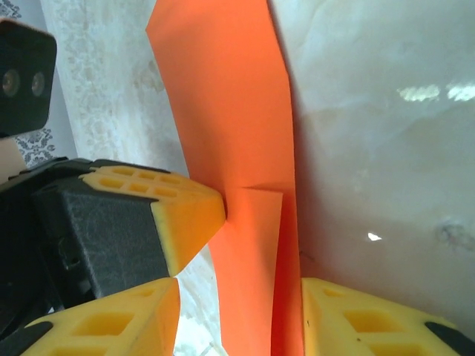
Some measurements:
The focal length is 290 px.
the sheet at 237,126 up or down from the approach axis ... up
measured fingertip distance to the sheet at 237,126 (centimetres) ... 6.2
